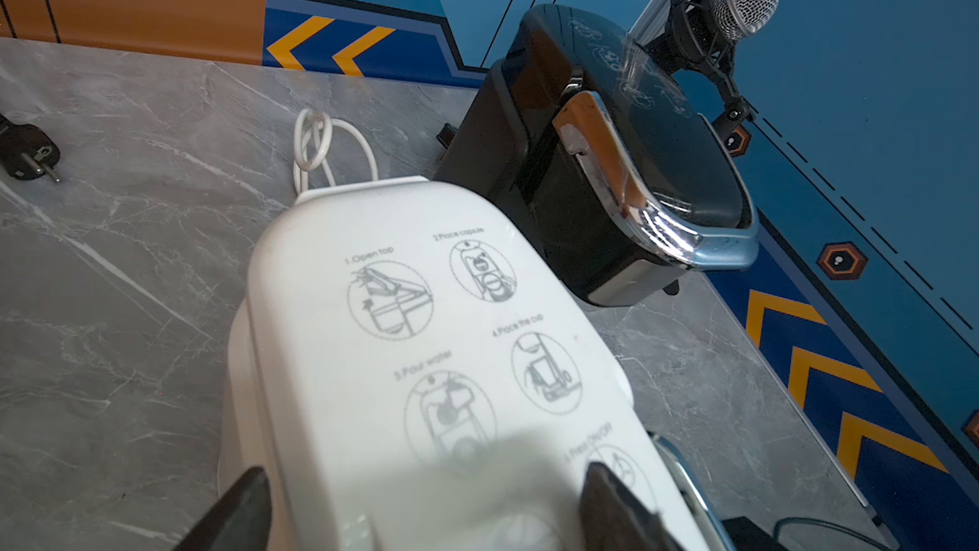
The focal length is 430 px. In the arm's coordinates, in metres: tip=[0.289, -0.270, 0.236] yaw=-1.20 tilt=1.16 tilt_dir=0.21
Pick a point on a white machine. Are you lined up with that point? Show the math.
White machine: at (426, 399)
Spot straight below the gripper: (428, 487)
Offset right in the picture ≈ -0.002 m
Offset up in the picture ≈ 0.016 m
Picture right, in the arm's axes = (cos(yaw), sin(yaw)) = (cos(-1.20), sin(-1.20)) = (0.362, -0.932)
Picture up, in the arm's axes = (-sin(yaw), cos(yaw)) = (0.932, 0.362)
Move = offset right × picture right + offset up × picture up = -0.002 × (0.362, -0.932) + 0.016 × (0.932, 0.362) = (0.014, 0.008) m
Target = tip + move = (0.289, -0.270) + (0.014, 0.008) = (0.303, -0.262) m
Distance to move = √(0.014² + 0.008²) = 0.016 m
Lined up (within 0.02 m)? 0.016 < 0.02, so yes
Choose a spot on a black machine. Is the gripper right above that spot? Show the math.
Black machine: at (584, 144)
Spot straight below the gripper: (428, 487)
Offset right in the picture ≈ 0.096 m
Offset up in the picture ≈ 0.164 m
Picture right, in the arm's axes = (cos(yaw), sin(yaw)) = (cos(-1.20), sin(-1.20)) = (0.362, -0.932)
Picture up, in the arm's axes = (-sin(yaw), cos(yaw)) = (0.932, 0.362)
Move = offset right × picture right + offset up × picture up = 0.096 × (0.362, -0.932) + 0.164 × (0.932, 0.362) = (0.188, -0.030) m
Target = tip + move = (0.289, -0.270) + (0.188, -0.030) = (0.477, -0.300) m
Distance to move = √(0.188² + (-0.030)²) = 0.190 m
Lined up (within 0.02 m)? 0.190 ≥ 0.02, so no
